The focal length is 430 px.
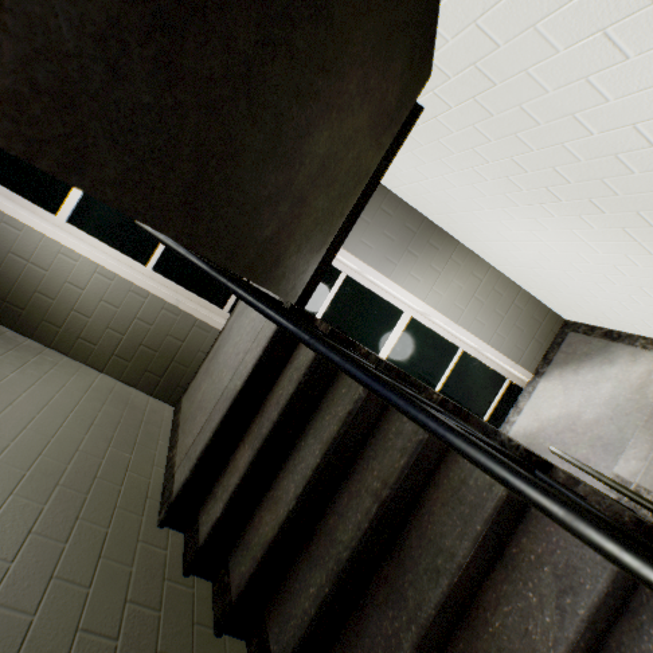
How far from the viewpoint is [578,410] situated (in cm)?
466

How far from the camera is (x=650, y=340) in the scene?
4.38 metres

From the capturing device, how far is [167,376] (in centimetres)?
414

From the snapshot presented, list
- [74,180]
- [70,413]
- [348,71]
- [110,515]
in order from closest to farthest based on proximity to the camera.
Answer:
[74,180] < [348,71] < [110,515] < [70,413]

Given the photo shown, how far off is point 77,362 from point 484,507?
12.0ft

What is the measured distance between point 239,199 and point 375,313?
3674 millimetres

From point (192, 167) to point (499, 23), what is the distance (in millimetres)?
1636

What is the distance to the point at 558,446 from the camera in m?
4.66

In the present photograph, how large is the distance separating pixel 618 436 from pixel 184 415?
3.95 metres

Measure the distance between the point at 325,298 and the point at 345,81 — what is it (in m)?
3.23

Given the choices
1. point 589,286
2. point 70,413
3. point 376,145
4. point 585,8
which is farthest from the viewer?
point 589,286

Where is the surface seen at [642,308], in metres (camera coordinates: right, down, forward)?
(2.71, -0.17, 3.84)

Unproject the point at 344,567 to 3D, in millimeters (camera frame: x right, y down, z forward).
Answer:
(69, 982, 1829)

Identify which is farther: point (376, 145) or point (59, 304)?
point (59, 304)

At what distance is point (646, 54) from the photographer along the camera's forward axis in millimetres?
1624

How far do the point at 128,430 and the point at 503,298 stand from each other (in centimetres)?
413

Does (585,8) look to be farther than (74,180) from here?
Yes

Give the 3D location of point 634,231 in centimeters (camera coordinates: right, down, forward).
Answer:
(194, -61, 279)

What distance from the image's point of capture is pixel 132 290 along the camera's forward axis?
3.89 metres

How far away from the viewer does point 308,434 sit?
89.2 inches

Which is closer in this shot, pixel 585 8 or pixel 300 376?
pixel 585 8

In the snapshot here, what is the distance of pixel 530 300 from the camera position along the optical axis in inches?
203

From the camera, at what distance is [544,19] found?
1.70 meters
